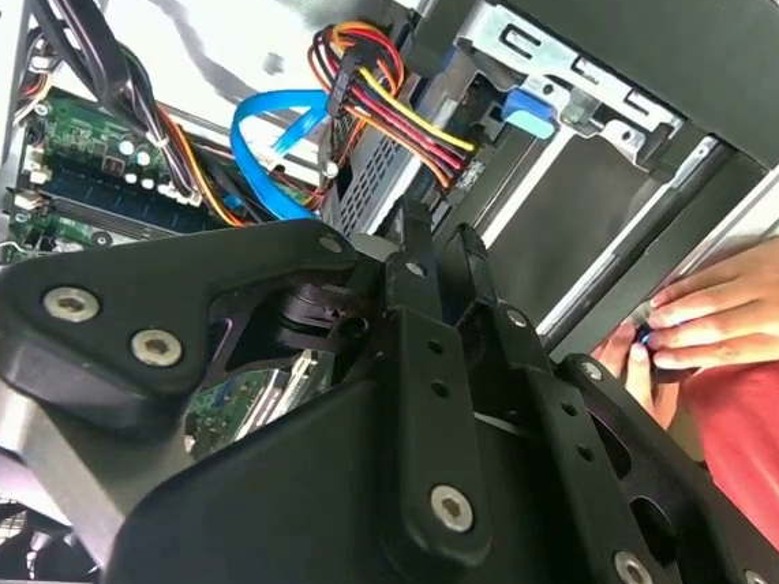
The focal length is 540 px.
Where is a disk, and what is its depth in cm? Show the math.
Pixel: (525, 111)
Edge pixels: (521, 129), (537, 96)
Apparent size = sqrt((537 - 521)**2 + (129 - 96)**2) = 37 px
Real size ~ 1.2 cm
Distance from the camera = focal length * real size / apparent size = 540 * 1.2 / 37 = 17.5 cm
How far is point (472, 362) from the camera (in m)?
0.125
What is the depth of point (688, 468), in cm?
10.4
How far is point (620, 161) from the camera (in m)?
0.231
